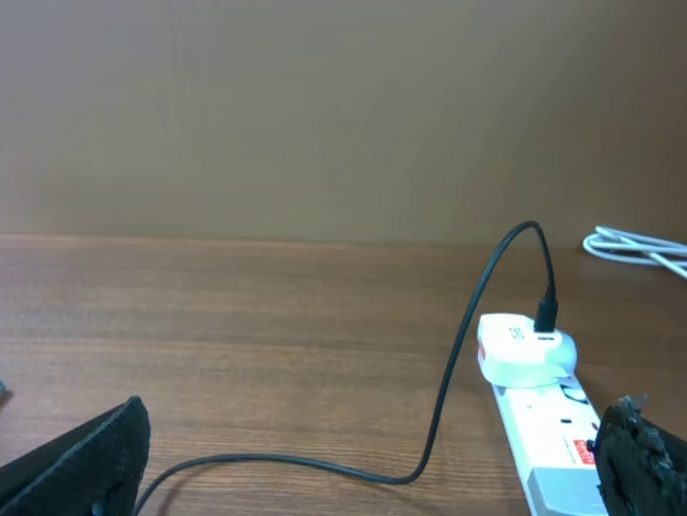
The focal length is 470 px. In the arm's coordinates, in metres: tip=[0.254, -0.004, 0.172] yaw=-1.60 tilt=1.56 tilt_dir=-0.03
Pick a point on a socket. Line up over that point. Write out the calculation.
Socket: pixel (557, 423)
Where the gripper would land: below the image
Gap right in the image ≈ 0.131 m
Gap up in the image ≈ 0.168 m
Image right, in the arm's axes = (cos(yaw), sin(yaw)) = (cos(-1.60), sin(-1.60)) = (-0.029, -1.000)
Image up, in the arm's axes = (-sin(yaw), cos(yaw)) = (1.000, -0.029)
Move = gap right * image right + gap up * image up = 0.131 * (-0.029, -1.000) + 0.168 * (1.000, -0.029) = (0.164, -0.136) m
New position = tip + move = (0.254, -0.004) + (0.164, -0.136) = (0.418, -0.140) m
Distance to move = sqrt(0.164^2 + (-0.136)^2) = 0.213 m
Lined up before moving (within 0.02 m)? 0.213 >= 0.02, so no
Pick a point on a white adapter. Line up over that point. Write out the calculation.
White adapter: pixel (524, 349)
Where the gripper would land: below the image
Gap right in the image ≈ 0.115 m
Gap up in the image ≈ 0.211 m
Image right, in the arm's axes = (cos(yaw), sin(yaw)) = (cos(-1.60), sin(-1.60)) = (-0.029, -1.000)
Image up, in the arm's axes = (-sin(yaw), cos(yaw)) = (1.000, -0.029)
Move = gap right * image right + gap up * image up = 0.115 * (-0.029, -1.000) + 0.211 * (1.000, -0.029) = (0.208, -0.121) m
New position = tip + move = (0.254, -0.004) + (0.208, -0.121) = (0.462, -0.125) m
Distance to move = sqrt(0.208^2 + (-0.121)^2) = 0.241 m
Lined up before moving (within 0.02 m)? 0.241 >= 0.02, so no
